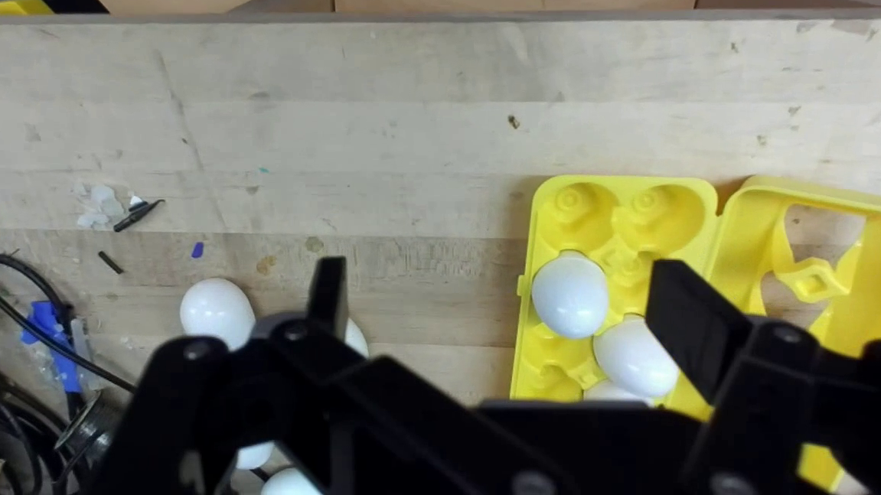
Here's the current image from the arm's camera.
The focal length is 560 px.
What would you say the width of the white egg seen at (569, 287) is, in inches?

1.8 in wide.

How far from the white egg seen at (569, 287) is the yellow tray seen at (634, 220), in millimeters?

About 68 mm, straight-line.

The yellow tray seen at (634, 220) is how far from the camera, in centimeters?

35.2 cm from the camera.

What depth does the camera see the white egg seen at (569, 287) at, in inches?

12.8 in, roughly.

